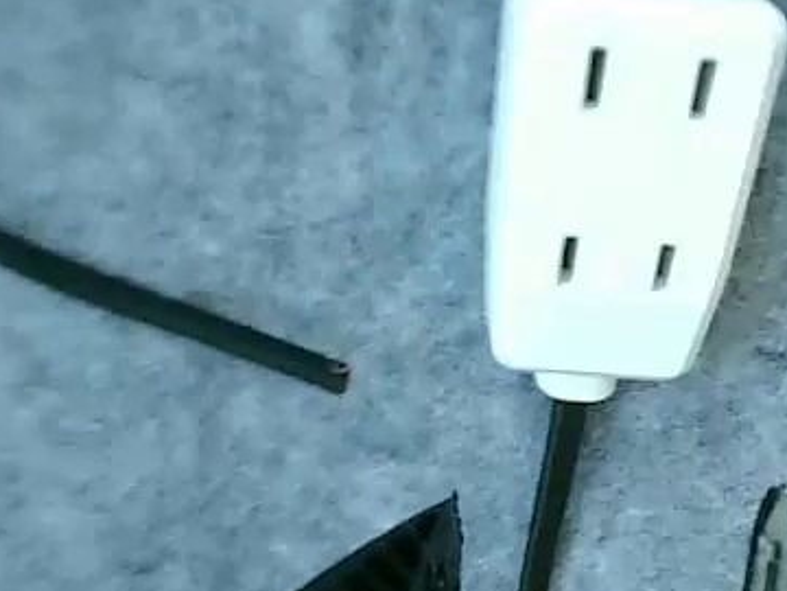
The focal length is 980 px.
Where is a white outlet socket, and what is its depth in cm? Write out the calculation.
Location: (624, 167)
Opposite edges: (488, 166), (750, 191)
Apparent size = √((750 − 488)² + (191 − 166)²) = 263 px
Actual size ≈ 3.1 cm
Distance = focal length × actual size / apparent size = 980 × 3.1 / 263 = 11.6 cm
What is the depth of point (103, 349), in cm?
14.2
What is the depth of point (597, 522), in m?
0.165
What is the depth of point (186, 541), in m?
0.162
